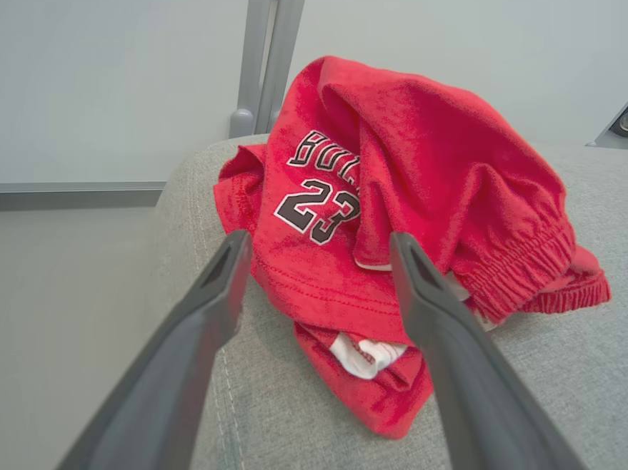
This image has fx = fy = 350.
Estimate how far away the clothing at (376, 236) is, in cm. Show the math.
Real size: about 12.5 cm
Edge pixels: (273, 305), (523, 139)
Size in the image = sqrt((523 - 273)^2 + (305 - 139)^2) = 300 px
Depth = focal length * real size / size in the image = 350 * 12.5 / 300 = 14.6 cm
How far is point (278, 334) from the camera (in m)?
0.198
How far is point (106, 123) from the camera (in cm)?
54.6
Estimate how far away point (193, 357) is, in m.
0.068
